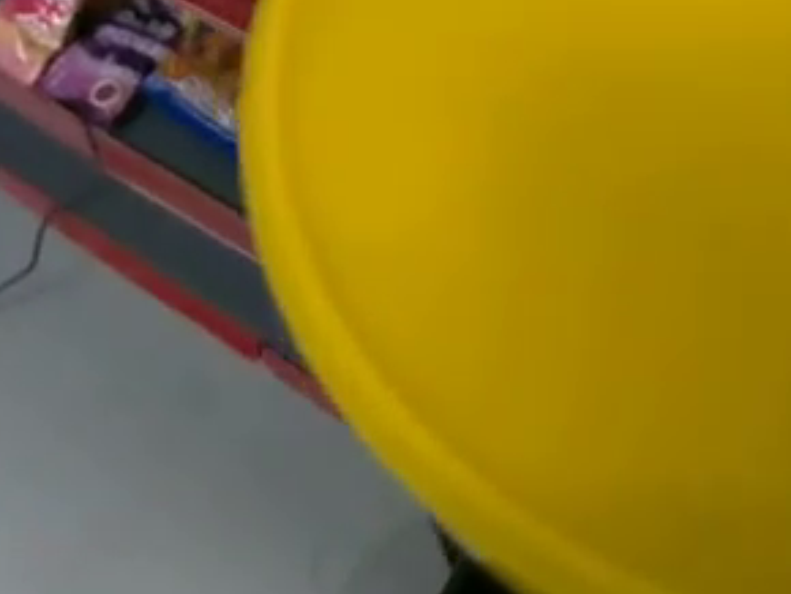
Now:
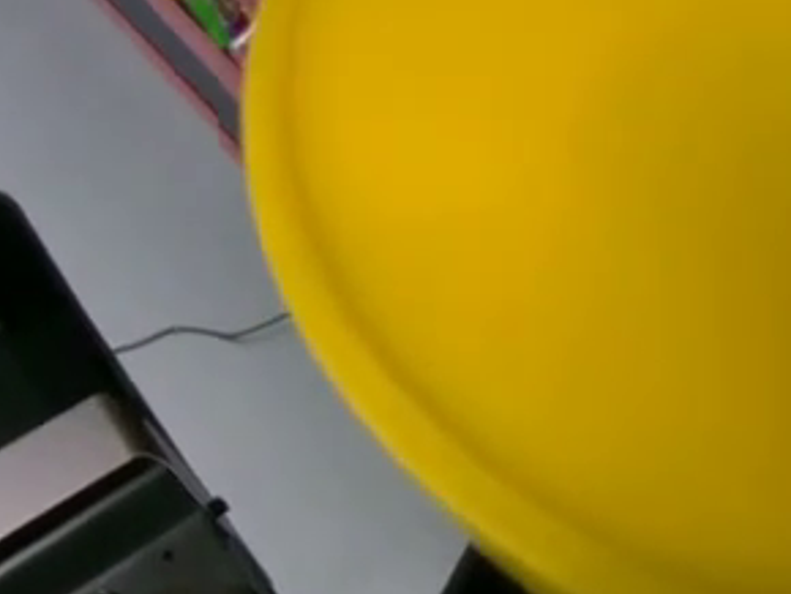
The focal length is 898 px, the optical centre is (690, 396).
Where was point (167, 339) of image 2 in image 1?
out of view
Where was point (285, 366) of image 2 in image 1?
[26, 328]
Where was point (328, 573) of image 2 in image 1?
[111, 513]
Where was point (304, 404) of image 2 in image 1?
[54, 361]
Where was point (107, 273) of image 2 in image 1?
out of view
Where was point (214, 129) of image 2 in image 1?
out of view
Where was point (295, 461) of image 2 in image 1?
[56, 417]
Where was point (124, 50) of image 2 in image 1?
out of view
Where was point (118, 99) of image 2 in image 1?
out of view
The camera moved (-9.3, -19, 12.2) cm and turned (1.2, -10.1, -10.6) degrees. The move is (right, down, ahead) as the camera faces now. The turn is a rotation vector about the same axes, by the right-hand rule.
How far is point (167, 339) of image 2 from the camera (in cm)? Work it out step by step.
Same point in image 1: out of view, so can't triangulate
Depth: about 147.9 cm
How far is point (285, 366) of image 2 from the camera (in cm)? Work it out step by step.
Same point in image 1: (26, 328)
Lens distortion: small
With the camera's turn undone = (26, 328) rotated by (-1.2, 10.1, 10.6) degrees = (264, 258)
Shift in y = 258 - 366 = -108 px
Pixels from centre = 258 - 396 = -138 px
Depth = (focal length * move down - pixels from centre * move ahead) / shift = (898 * (-19) - (-138) * 12.2) / (-108) = (-17062 - (-1683.6)) / (-108) = -15378.4 / (-108) = 142.4 cm
